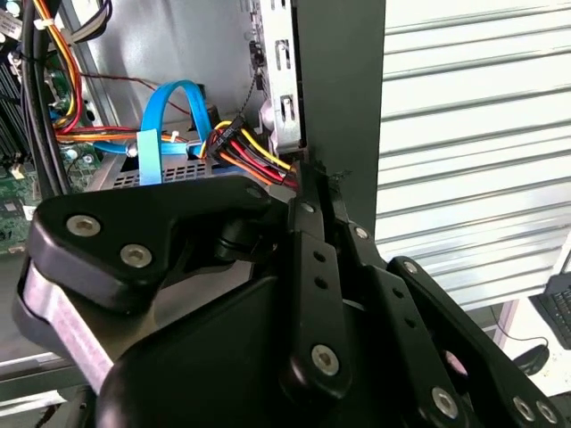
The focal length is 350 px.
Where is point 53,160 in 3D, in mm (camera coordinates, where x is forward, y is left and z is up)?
(230, 152, 34)

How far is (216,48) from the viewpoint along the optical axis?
0.290 meters

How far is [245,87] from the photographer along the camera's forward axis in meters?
0.312

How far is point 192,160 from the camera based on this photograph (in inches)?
9.36

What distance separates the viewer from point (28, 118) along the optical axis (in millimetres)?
221

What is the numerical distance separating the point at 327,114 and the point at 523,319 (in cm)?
89.4

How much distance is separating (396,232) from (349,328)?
37.4cm

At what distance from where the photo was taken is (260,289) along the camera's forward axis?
8.4 centimetres

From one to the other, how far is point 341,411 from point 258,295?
0.097 feet

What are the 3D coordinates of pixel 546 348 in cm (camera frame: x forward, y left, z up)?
(88.7, -66.6, -34.7)

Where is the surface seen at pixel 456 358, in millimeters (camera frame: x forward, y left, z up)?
(96, -47, -40)

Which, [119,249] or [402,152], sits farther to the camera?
[402,152]

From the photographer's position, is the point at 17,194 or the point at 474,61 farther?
the point at 474,61

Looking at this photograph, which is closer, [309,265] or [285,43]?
[309,265]

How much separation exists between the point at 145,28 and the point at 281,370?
293 millimetres

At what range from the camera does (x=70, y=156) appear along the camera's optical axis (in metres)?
0.295

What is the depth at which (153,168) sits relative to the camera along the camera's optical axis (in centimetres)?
13.1

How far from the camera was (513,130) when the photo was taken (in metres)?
0.386

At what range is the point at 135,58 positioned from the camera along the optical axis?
0.933ft

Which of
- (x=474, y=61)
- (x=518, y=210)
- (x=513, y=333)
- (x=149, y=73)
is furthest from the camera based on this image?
(x=513, y=333)

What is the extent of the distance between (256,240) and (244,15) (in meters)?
0.239

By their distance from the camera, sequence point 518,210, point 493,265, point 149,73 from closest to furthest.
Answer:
point 149,73 → point 518,210 → point 493,265

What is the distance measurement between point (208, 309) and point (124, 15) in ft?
0.919
